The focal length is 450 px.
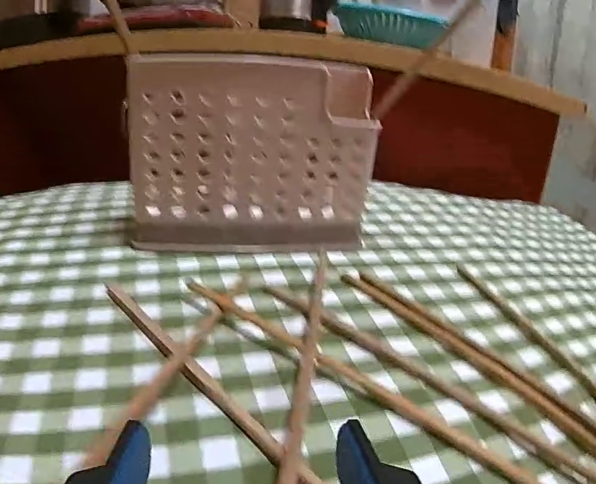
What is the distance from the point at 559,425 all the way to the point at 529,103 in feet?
2.096

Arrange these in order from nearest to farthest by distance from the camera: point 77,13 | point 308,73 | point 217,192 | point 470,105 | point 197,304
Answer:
point 197,304, point 308,73, point 217,192, point 470,105, point 77,13

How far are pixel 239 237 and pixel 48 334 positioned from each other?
6.27 inches

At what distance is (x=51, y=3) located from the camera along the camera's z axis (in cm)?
81.7

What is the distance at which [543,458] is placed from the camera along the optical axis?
17.8 centimetres

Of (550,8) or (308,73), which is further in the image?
(550,8)

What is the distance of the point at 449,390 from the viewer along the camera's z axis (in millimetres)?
212

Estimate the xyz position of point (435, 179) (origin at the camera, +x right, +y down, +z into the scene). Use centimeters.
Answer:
(24.2, -11.6, 76.2)

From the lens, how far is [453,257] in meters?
0.384

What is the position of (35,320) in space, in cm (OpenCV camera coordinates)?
(-15.6, 4.2, 23.0)

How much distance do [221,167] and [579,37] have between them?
1667 mm

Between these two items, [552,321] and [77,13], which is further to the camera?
[77,13]

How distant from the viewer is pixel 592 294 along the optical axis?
0.365 meters

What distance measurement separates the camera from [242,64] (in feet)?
0.921

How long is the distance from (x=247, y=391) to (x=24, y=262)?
0.215 meters

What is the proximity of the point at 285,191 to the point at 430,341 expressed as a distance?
0.490 ft

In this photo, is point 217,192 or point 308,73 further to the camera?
point 217,192

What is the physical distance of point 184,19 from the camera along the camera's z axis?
80.8 cm

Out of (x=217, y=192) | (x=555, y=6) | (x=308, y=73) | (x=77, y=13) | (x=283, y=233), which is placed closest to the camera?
(x=308, y=73)

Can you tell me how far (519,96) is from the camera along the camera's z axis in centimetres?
66.7

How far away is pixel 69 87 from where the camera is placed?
73.6cm

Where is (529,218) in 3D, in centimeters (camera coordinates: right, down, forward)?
(31.8, -4.4, 55.8)

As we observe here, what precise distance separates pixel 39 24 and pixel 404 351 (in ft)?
3.377
